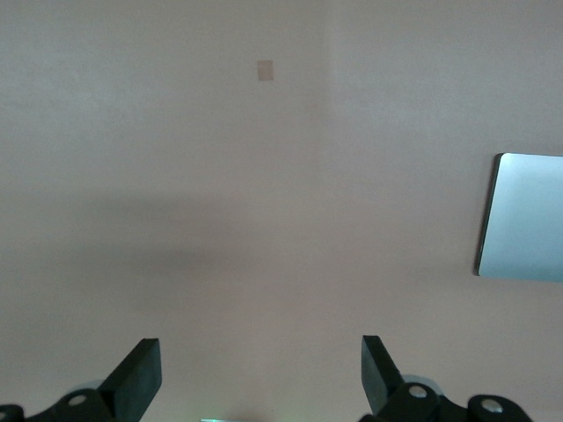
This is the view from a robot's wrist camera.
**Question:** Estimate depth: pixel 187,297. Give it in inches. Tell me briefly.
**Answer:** The distance from the camera to pixel 187,297 is 23.5 in.

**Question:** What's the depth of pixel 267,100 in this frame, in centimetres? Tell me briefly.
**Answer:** From where the picture was taken, pixel 267,100 is about 52.9 cm away.

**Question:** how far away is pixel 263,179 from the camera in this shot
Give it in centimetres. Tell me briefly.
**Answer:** Relative to the camera, pixel 263,179 sits at a depth of 55.4 cm.

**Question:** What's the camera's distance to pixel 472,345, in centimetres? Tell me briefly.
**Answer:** Measured from the camera, pixel 472,345 is 61.3 cm away.

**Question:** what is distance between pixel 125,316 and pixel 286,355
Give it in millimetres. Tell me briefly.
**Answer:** The distance of pixel 125,316 from pixel 286,355 is about 298 mm.

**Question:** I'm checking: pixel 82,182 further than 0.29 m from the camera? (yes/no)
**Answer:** Yes.

